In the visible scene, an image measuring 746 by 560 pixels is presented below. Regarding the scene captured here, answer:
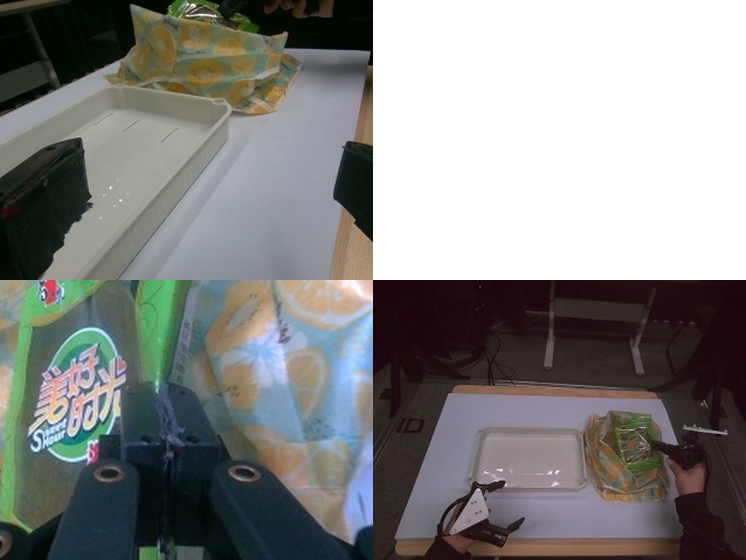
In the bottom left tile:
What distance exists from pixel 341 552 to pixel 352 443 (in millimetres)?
80

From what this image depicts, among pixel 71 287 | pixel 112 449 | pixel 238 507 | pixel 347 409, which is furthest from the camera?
pixel 71 287

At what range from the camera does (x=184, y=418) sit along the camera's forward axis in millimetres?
88

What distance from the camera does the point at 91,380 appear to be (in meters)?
0.132

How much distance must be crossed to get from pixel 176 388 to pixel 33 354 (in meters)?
0.097

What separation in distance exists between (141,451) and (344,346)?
97mm

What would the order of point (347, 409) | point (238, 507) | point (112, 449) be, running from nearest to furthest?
point (238, 507) < point (112, 449) < point (347, 409)

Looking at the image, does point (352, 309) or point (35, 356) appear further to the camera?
point (35, 356)

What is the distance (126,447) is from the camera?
78mm

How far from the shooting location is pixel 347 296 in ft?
0.470

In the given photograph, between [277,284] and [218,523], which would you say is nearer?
[218,523]

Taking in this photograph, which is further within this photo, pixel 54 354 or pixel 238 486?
pixel 54 354

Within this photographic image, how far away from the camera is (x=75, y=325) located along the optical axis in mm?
150

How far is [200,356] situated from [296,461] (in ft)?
0.292

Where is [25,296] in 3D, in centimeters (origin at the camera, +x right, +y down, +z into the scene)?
(-9.0, -6.9, 19.3)

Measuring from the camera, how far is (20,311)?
0.652 ft

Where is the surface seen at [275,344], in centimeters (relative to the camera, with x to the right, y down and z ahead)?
(3.8, -3.3, 17.0)

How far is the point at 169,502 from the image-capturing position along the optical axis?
0.270ft

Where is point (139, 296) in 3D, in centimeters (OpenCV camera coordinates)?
(-1.5, -3.9, 11.5)

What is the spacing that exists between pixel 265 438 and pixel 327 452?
22 millimetres

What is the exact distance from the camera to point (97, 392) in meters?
0.127

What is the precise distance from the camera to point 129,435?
0.080 meters

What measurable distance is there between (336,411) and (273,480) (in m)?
0.071
